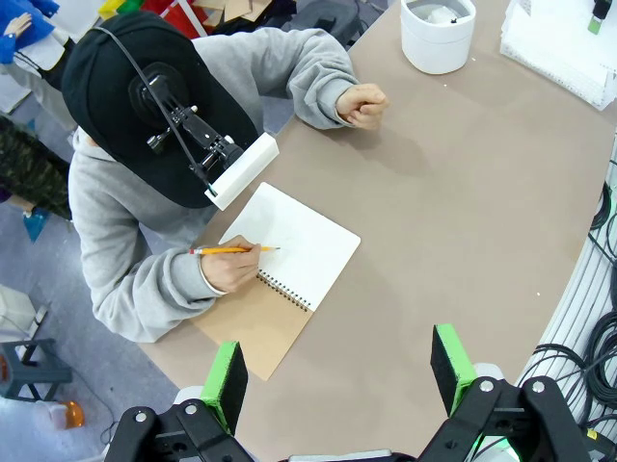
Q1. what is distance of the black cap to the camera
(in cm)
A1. Roughly 31.4 cm.

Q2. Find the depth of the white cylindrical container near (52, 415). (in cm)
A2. Roughly 130.0 cm.

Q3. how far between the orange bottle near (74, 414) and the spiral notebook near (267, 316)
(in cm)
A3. Roughly 173.4 cm.

